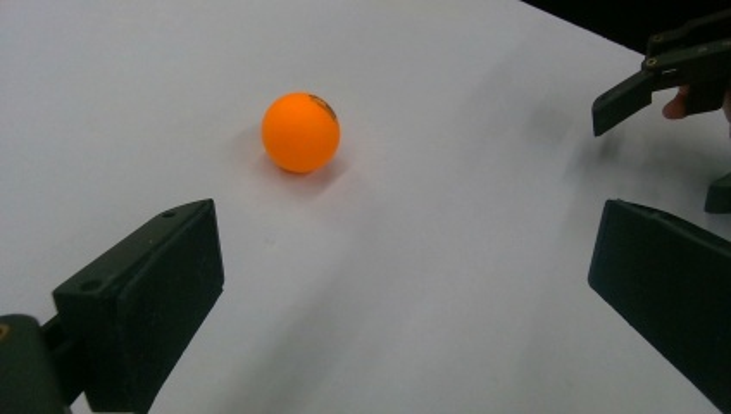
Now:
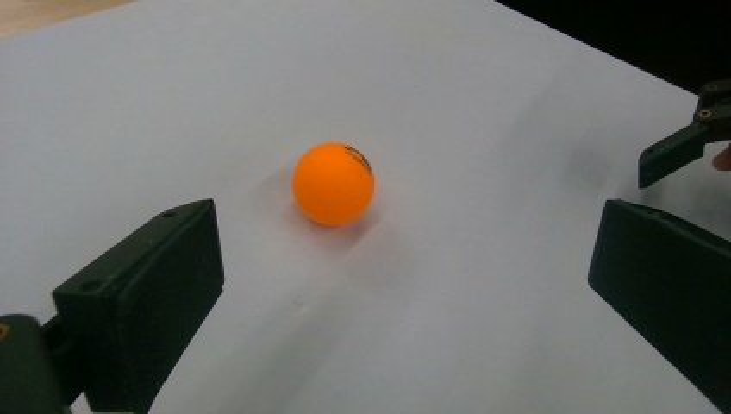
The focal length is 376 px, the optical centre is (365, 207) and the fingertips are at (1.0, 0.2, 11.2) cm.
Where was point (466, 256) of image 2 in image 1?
[432, 200]
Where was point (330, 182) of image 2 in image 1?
[297, 128]
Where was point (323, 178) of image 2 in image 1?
[289, 124]
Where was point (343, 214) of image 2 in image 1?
[312, 161]
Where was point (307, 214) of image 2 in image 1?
[277, 163]
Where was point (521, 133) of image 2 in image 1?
[486, 94]
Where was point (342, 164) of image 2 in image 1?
[307, 112]
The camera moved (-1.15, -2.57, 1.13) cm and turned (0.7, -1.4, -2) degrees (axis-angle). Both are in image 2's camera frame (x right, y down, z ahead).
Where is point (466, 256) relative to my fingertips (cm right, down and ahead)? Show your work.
In image 1: (432, 200)
Lens distortion: small
Without the rotation = (432, 200) rotated by (-0.7, 1.4, 2) degrees = (442, 207)
Shift in y = 207 − 256 = -49 px
Pixels from centre = 207 − 207 = 0 px
Depth = (focal length × move down − pixels from centre × move ahead) ÷ shift = (376 × (-2.57) − 0 × 1.13) ÷ (-49) = (-966.32 − 0) ÷ (-49) = -966.32 ÷ (-49) = 19.7 cm
Right of the camera = (x − centre x) × depth ÷ focal length = (466 − 365) × 19.7 ÷ 376 = 5.3 cm
Down from the camera = (y − centre y) × depth ÷ focal length = (256 − 207) × 19.7 ÷ 376 = 2.6 cm
From the fingertips = (right, down, depth) − fingertips = (5.3, 2.6, 19.7) − (1.0, 0.2, 11.2) = (4.3, 2.4, 8.5) cm
Would closing now pinch that exact spot? no
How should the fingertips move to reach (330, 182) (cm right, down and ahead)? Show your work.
In image 1: (297, 128)
Lens distortion: small
Without the rotation = (297, 128) rotated by (-0.7, 1.4, 2) degrees = (309, 131)
Shift in y = 131 − 182 = -51 px
Pixels from centre = 131 − 207 = -76 px
Depth = (focal length × move down − pixels from centre × move ahead) ÷ shift = (376 × (-2.57) − (-76) × 1.13) ÷ (-51) = (-966.32 − (-85.88)) ÷ (-51) = -880.44 ÷ (-51) = 17.3 cm
Right of the camera = (x − centre x) × depth ÷ focal length = (330 − 365) × 17.3 ÷ 376 = -1.6 cm
Down from the camera = (y − centre y) × depth ÷ focal length = (182 − 207) × 17.3 ÷ 376 = -1.2 cm
From the fingertips = (right, down, depth) − fingertips = (-1.6, -1.2, 17.3) − (1.0, 0.2, 11.2) = (-2.6, -1.4, 6.1) cm
Would closing now pinch that exact spot? no
